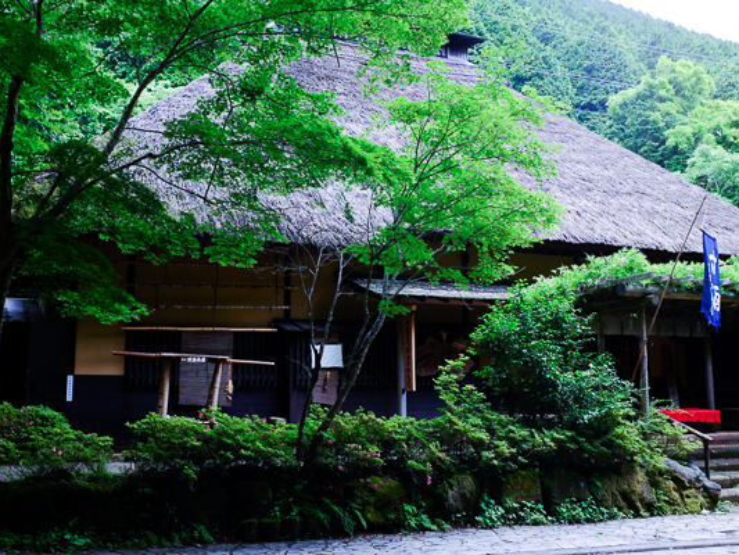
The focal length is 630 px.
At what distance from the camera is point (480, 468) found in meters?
7.47

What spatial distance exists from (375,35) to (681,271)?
21.1 feet

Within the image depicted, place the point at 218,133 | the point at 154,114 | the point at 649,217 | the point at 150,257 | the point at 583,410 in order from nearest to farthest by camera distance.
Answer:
the point at 218,133, the point at 150,257, the point at 583,410, the point at 154,114, the point at 649,217

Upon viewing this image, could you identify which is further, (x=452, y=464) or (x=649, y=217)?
(x=649, y=217)

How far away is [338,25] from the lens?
588 cm

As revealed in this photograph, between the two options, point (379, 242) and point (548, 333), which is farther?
point (548, 333)

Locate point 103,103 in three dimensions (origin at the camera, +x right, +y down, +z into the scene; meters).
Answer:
(-2.68, -1.75, 6.36)

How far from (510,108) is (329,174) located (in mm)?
2091

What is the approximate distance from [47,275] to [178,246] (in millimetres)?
1428

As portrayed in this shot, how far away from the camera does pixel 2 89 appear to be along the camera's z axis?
6025mm

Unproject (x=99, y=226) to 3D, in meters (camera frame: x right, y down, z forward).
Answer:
(-2.69, -0.50, 6.28)

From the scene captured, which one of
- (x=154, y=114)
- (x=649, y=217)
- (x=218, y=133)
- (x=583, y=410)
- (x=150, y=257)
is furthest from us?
(x=649, y=217)

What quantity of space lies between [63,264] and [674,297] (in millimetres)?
8218

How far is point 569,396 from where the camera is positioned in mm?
8107

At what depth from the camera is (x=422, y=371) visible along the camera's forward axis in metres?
12.3

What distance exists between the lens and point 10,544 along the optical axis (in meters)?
5.39

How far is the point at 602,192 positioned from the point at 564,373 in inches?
308

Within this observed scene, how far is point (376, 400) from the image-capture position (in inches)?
473

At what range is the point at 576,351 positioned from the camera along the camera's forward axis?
27.6ft

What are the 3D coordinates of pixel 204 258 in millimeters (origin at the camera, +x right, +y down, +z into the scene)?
(-2932, -332, 11233)

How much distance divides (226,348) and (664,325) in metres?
8.50

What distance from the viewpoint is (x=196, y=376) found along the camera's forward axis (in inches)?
418

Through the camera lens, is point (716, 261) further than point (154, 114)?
No
